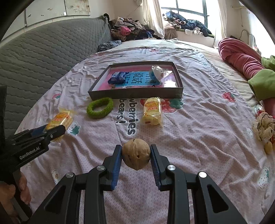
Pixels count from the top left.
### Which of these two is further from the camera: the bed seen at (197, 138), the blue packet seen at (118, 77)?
The blue packet

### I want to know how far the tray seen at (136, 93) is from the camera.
Roughly 30.2 centimeters

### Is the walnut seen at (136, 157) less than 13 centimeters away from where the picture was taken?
Yes

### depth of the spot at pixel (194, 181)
Roughly 6.2 centimeters

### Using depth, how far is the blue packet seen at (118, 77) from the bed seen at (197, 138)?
Roughly 32.5 centimeters

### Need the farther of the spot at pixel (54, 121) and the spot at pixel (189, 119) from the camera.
The spot at pixel (189, 119)

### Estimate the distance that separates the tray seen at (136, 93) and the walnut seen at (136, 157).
Roughly 23.2 centimeters

